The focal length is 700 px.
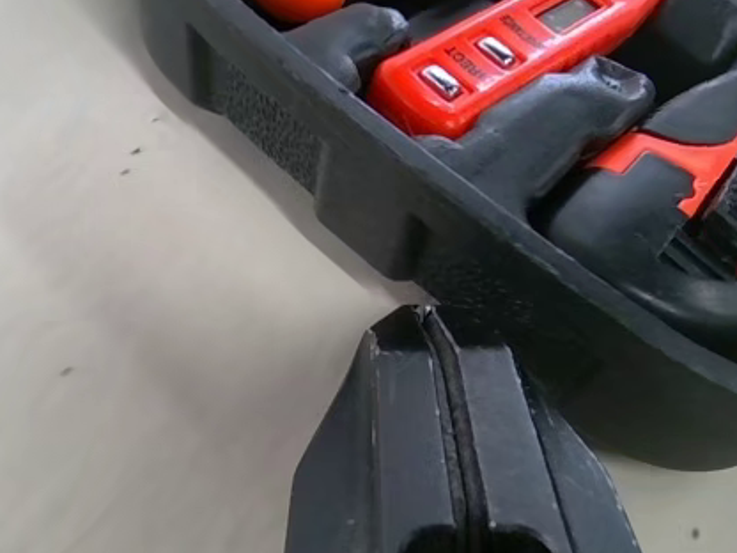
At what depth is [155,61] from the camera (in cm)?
11.6

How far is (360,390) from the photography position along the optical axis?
0.243 feet

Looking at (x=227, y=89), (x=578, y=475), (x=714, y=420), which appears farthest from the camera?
(x=227, y=89)

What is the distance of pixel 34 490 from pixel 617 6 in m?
0.119

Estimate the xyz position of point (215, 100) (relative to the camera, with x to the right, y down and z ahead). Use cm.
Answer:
(-2.4, -2.8, 11.1)

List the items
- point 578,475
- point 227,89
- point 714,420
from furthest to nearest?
point 227,89 → point 714,420 → point 578,475

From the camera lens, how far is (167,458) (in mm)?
92

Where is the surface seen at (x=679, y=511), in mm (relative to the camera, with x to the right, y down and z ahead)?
(47, 36, 105)

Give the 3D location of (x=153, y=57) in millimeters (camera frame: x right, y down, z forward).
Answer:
(-35, -36, 115)

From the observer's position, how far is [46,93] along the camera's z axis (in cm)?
11.8

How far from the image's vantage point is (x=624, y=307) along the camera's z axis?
0.078 m

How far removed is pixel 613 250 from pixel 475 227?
0.073ft

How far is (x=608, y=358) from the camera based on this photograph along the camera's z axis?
0.273 ft

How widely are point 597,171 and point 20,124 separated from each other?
0.091 meters

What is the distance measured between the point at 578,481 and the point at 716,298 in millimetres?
43

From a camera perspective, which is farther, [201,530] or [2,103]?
[2,103]

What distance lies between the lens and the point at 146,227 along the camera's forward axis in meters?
0.109

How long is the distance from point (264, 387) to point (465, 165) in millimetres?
42

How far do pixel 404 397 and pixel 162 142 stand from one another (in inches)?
2.80

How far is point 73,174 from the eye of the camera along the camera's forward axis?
0.364 ft

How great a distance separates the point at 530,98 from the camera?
10.5 centimetres

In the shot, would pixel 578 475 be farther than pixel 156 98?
No

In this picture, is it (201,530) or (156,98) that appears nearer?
(201,530)
